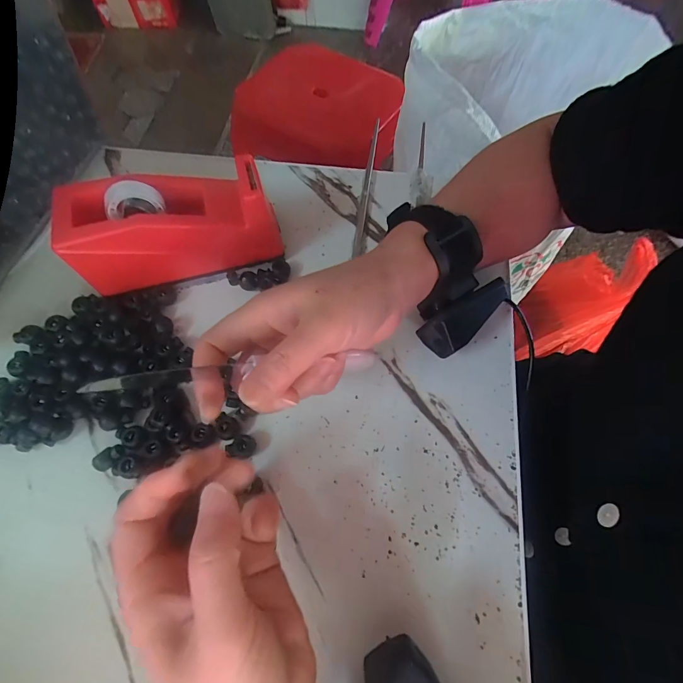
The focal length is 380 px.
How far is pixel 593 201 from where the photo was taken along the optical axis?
0.270m

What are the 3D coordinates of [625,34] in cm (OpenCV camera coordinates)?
(38.2, -41.2, 50.4)

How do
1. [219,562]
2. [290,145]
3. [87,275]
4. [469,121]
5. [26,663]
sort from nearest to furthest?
1. [219,562]
2. [26,663]
3. [87,275]
4. [469,121]
5. [290,145]

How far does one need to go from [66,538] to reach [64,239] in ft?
0.635

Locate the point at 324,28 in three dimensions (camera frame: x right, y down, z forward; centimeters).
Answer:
(-6.7, -121.7, 145.7)

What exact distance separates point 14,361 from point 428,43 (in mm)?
650

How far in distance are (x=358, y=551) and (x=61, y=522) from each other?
19.2 cm

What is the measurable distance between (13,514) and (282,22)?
5.875ft

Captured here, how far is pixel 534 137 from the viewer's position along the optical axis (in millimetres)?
295

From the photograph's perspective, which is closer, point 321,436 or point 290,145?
point 321,436

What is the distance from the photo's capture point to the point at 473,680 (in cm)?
20.8

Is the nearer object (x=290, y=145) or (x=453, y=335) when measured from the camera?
(x=453, y=335)

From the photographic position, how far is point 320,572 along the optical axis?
0.229m

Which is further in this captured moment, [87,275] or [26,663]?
[87,275]

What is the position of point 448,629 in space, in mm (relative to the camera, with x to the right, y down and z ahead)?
(62, 167, 217)

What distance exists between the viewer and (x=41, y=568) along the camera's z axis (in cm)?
23.1

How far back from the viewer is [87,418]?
0.262 m

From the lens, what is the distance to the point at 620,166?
9.84 inches

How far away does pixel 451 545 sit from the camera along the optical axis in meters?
0.234

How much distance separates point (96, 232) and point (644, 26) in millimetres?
706

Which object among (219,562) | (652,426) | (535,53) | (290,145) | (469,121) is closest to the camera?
(219,562)

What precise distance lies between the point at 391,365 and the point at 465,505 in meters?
0.106

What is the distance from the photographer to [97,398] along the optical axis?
0.864 feet
